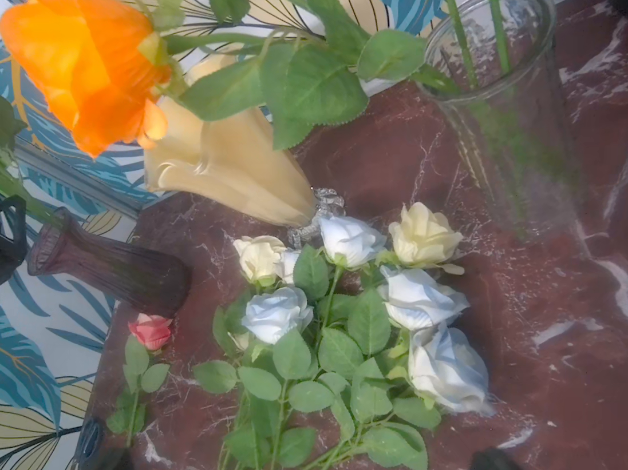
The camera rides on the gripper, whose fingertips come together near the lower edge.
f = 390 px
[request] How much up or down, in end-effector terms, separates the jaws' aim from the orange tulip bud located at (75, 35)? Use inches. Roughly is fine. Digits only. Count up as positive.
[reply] 4
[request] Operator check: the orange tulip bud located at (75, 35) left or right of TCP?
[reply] left
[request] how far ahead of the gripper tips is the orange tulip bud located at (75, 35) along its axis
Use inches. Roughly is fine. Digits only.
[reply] 4
